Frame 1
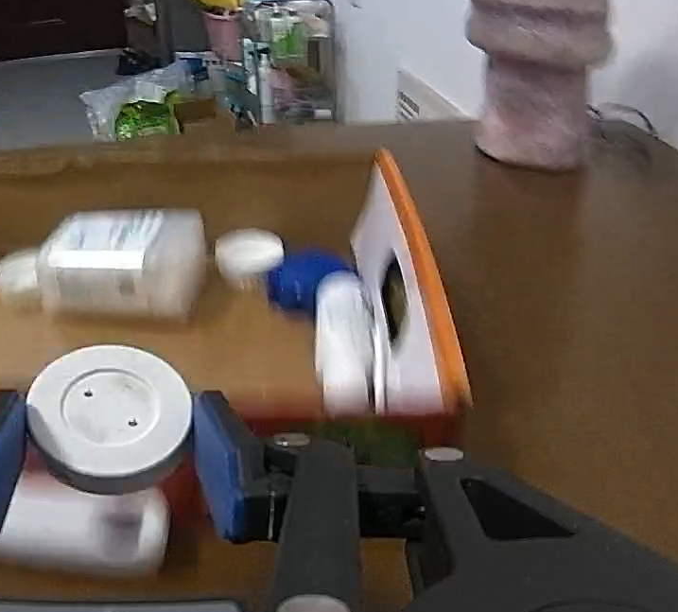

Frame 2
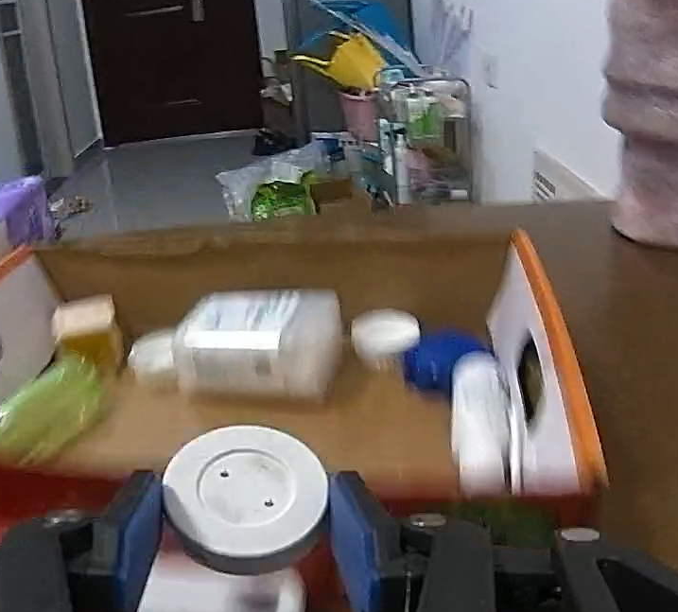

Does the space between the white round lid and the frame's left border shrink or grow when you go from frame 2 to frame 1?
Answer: Shrink.
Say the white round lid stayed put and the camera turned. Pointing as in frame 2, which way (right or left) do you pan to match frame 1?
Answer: Right.
